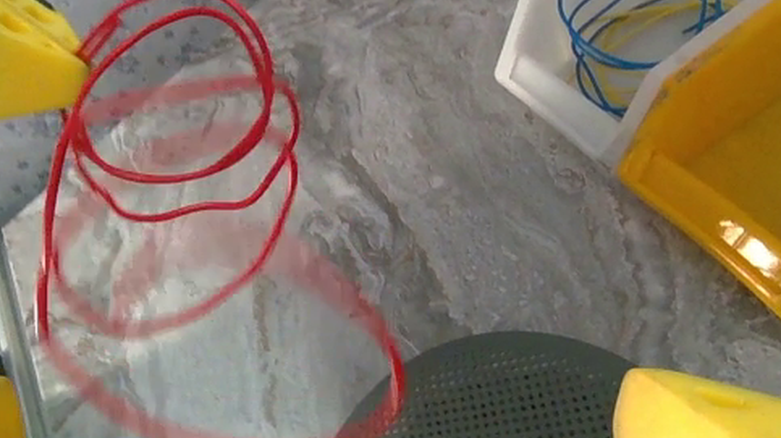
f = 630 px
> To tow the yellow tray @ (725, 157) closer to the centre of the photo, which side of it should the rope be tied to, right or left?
Left.
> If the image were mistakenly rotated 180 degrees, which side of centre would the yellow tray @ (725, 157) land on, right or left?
Left.
